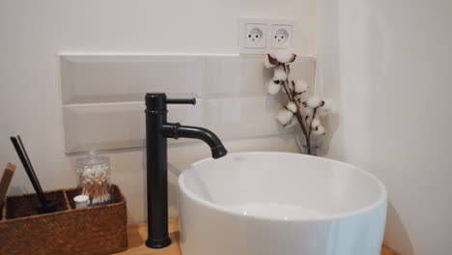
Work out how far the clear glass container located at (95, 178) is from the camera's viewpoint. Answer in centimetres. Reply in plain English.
The distance from the camera to the clear glass container located at (95, 178) is 110.7 centimetres.

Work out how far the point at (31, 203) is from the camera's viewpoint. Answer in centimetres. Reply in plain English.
The distance from the camera to the point at (31, 203) is 111.2 centimetres.

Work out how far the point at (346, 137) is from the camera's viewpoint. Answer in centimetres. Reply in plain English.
The distance from the camera to the point at (346, 137) is 127.4 centimetres.

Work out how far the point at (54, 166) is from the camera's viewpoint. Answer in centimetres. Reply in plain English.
The distance from the camera to the point at (54, 166) is 115.4 centimetres.

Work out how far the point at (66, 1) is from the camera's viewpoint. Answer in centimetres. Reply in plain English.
The distance from the camera to the point at (66, 1) is 111.5 centimetres.

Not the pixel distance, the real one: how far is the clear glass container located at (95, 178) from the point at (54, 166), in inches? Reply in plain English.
The distance from the clear glass container located at (95, 178) to the point at (54, 166) is 4.3 inches.

